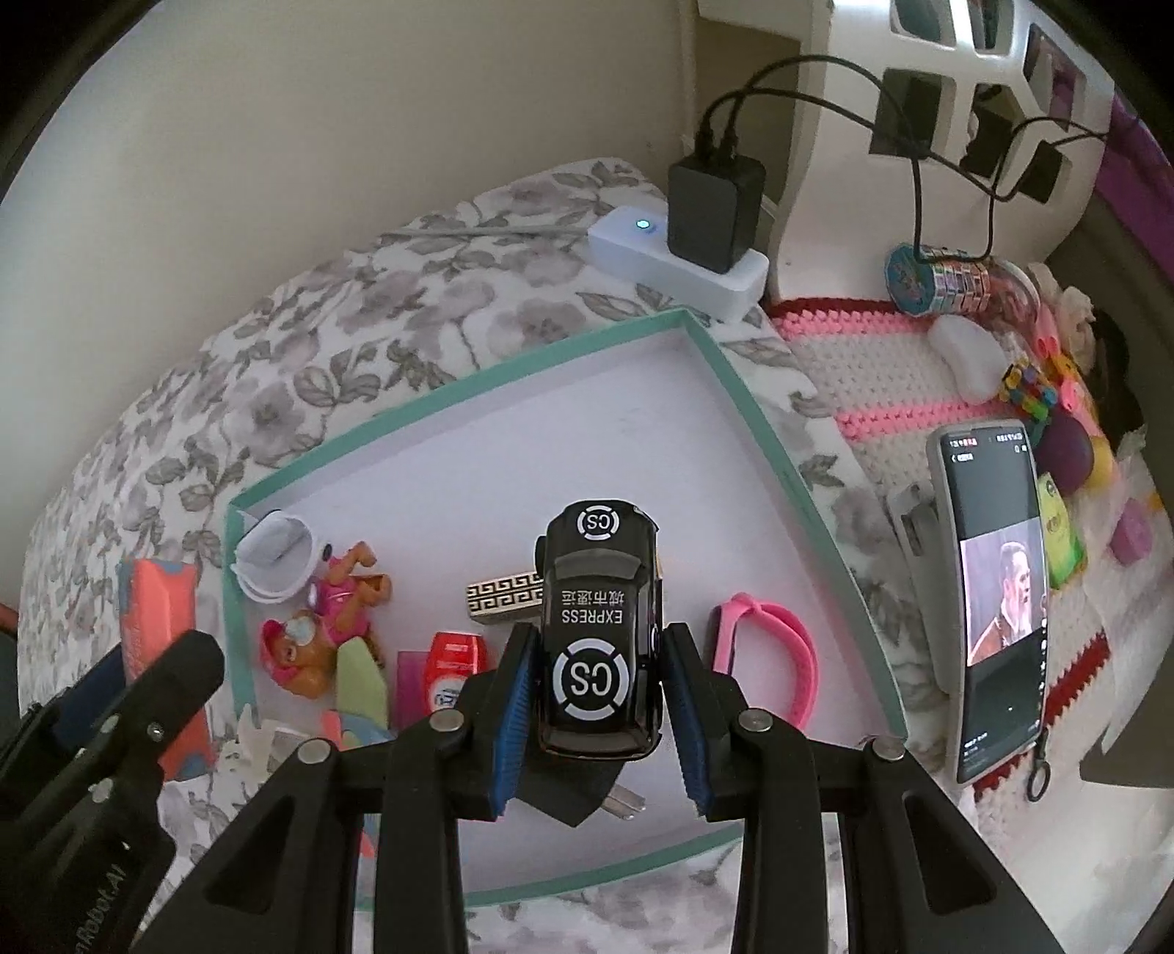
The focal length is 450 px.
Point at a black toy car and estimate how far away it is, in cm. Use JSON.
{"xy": [601, 700], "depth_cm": 9.5}
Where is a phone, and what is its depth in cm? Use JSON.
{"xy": [980, 465], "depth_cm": 13.8}
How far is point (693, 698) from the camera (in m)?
0.084
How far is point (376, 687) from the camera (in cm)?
16.8
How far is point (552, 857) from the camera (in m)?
0.152
